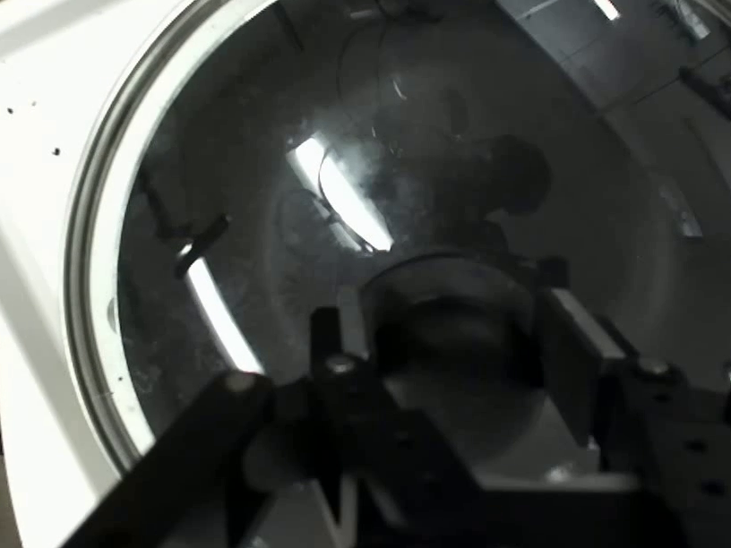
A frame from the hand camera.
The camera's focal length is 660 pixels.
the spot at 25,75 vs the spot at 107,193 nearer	the spot at 107,193
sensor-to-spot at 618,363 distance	13.3 cm
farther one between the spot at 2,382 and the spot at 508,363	the spot at 2,382
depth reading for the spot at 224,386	11.6 cm
